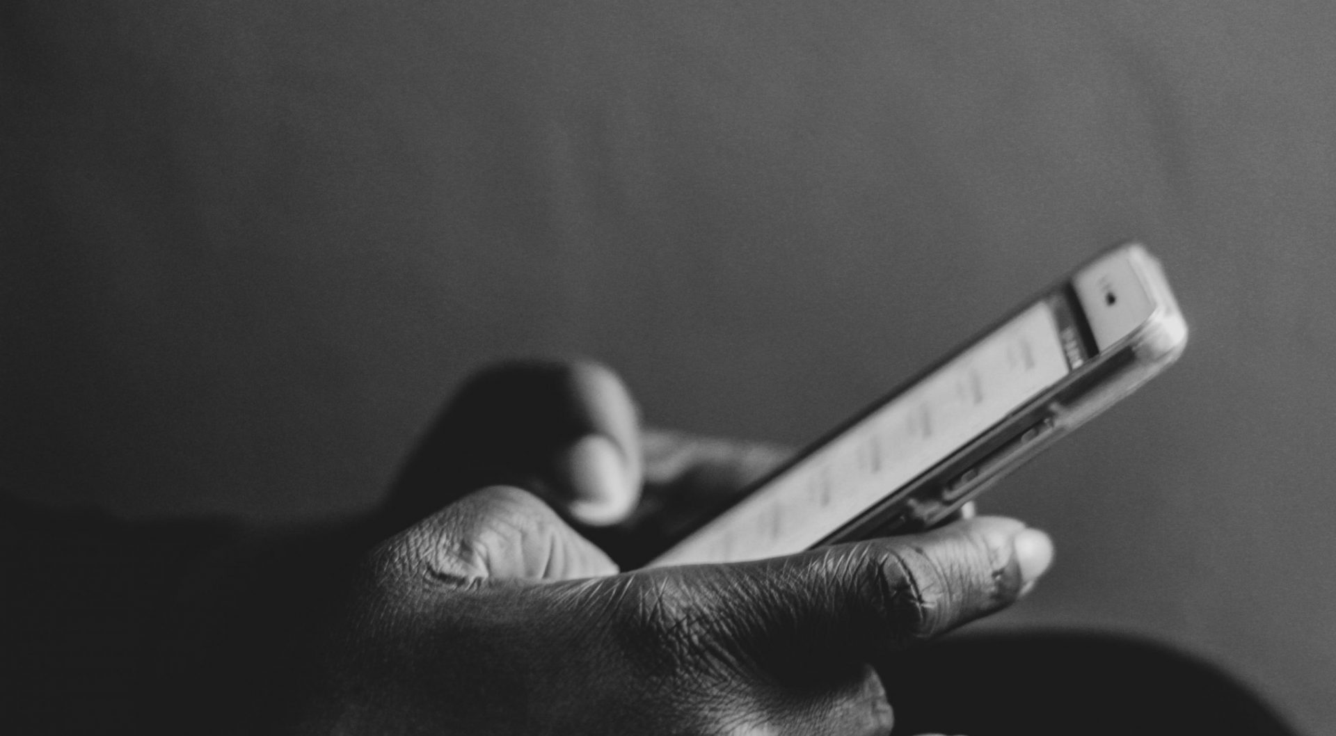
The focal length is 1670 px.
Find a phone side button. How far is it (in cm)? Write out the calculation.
Position in the image: (993, 461)
Edges: (942, 497), (1052, 419)
Size in pixels = √((1052 − 942)² + (497 − 419)²) = 135 px
Physical size ≈ 2.4 cm
Distance from the camera = focal length × physical size ÷ size in pixels = 1670 × 2.4 ÷ 135 = 29.7 cm
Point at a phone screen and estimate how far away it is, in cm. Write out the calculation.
Position in the image: (894, 441)
Edges: (653, 565), (1074, 325)
Size in pixels = √((1074 − 653)² + (565 − 325)²) = 485 px
Physical size ≈ 9.6 cm
Distance from the camera = focal length × physical size ÷ size in pixels = 1670 × 9.6 ÷ 485 = 33.1 cm
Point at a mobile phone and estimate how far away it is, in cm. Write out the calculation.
Position in the image: (959, 419)
Edges: (647, 564), (1172, 296)
Size in pixels = √((1172 − 647)² + (564 − 296)²) = 589 px
Physical size ≈ 11.2 cm
Distance from the camera = focal length × physical size ÷ size in pixels = 1670 × 11.2 ÷ 589 = 31.8 cm
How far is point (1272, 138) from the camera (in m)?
0.431
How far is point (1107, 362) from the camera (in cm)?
29.7
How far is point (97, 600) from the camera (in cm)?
41.2
